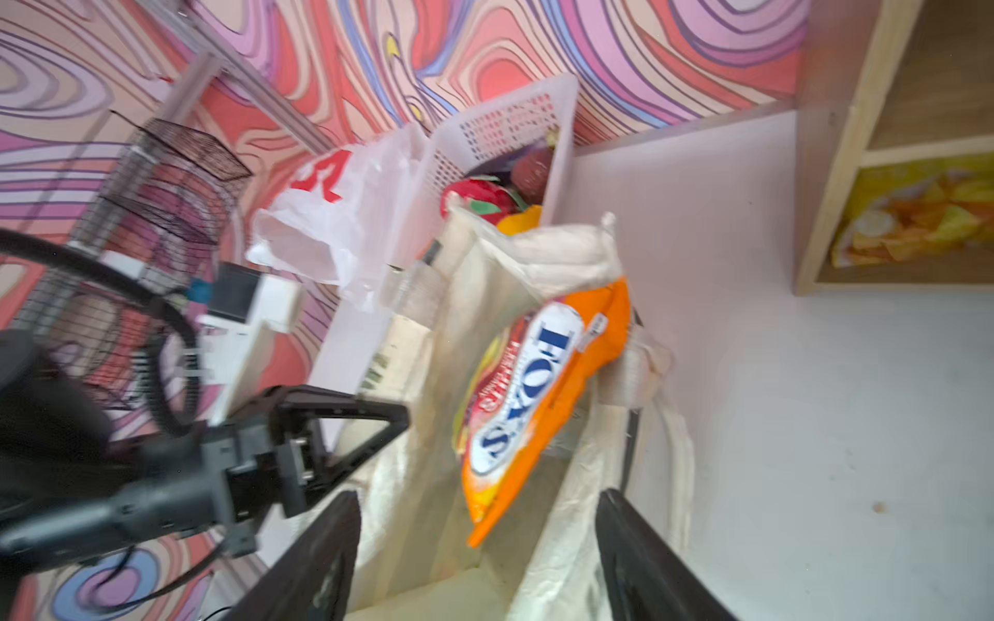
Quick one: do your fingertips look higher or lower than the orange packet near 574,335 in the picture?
Lower
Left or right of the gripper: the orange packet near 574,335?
Right
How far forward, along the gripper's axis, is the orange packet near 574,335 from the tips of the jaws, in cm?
9 cm
